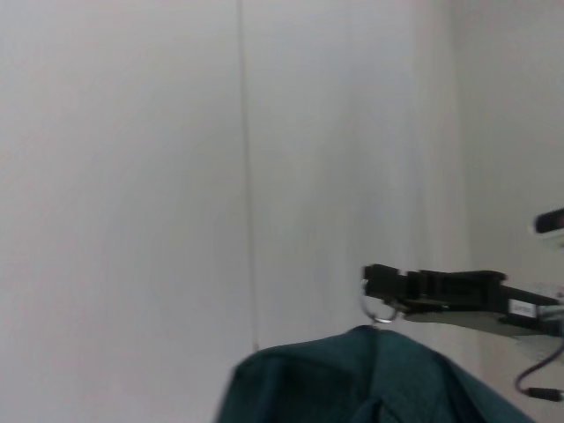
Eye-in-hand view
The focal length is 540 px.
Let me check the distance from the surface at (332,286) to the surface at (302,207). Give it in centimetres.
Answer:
About 14.8 cm, straight-line.
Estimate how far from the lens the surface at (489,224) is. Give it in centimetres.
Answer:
Looks like 163.8 cm.
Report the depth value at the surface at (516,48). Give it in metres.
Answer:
Around 1.655 m.
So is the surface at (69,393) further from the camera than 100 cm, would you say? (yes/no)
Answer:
No
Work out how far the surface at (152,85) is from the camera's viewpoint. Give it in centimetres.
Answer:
59.2 cm from the camera.
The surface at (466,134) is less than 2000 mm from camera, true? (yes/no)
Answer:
Yes
